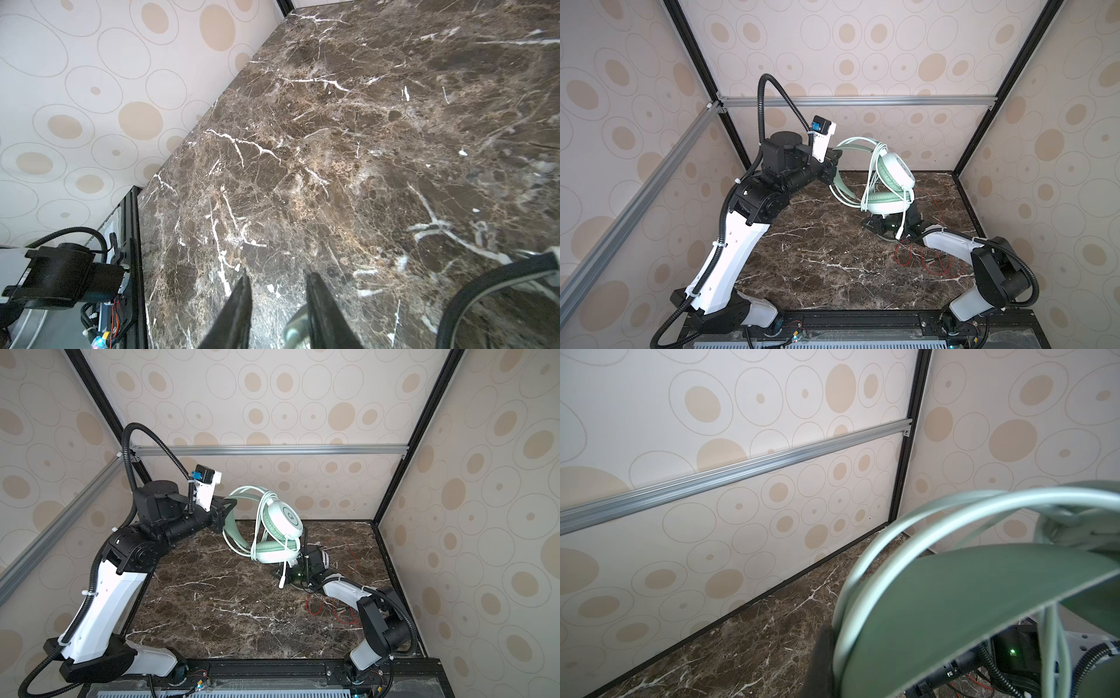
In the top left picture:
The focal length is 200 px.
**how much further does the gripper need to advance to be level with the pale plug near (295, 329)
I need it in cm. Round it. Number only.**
5

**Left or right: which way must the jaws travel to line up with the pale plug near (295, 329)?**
right

